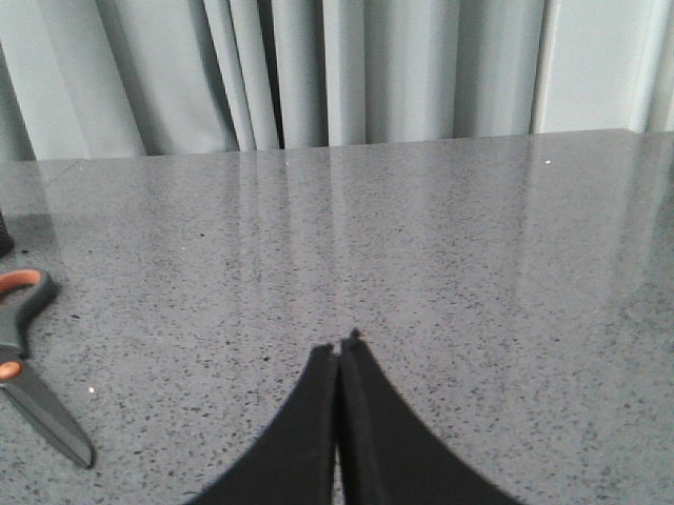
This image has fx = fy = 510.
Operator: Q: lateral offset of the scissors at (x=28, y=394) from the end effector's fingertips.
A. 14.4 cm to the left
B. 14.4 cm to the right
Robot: A
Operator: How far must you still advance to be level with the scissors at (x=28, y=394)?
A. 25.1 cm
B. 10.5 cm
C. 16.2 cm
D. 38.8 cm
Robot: B
